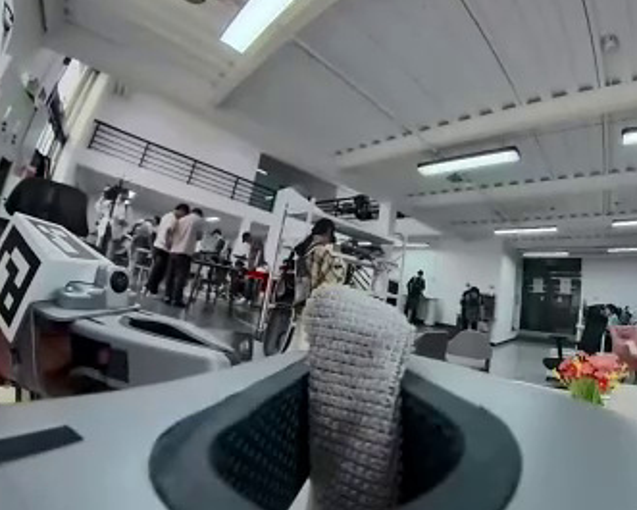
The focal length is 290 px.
What's the front-to-back distance from point (426, 70) to point (258, 93), relative to the camera (m)?
Answer:
0.86 meters
What's the front-to-back distance from point (510, 68) to point (197, 72), relative to the camera (m)?
Answer:
0.93 meters
What's the front-to-back distance from point (239, 47) to point (418, 70), relative to the camera (m)?
Answer:
0.37 meters
Quick sanity check: point (395, 58) more than 4.2 meters out from the camera? Return a boolean.
Answer:
false
